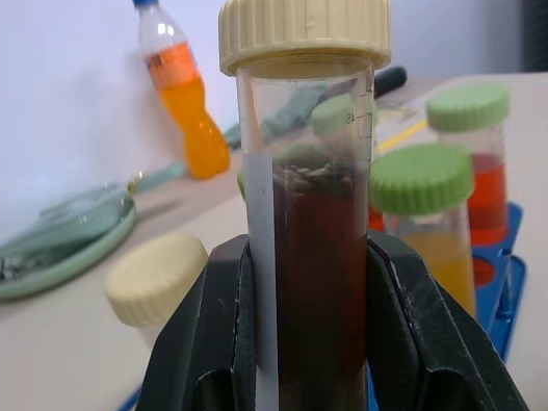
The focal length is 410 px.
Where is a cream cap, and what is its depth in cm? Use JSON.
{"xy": [305, 21], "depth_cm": 6.6}
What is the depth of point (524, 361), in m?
0.19
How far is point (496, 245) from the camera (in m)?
0.20
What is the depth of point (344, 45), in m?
0.07
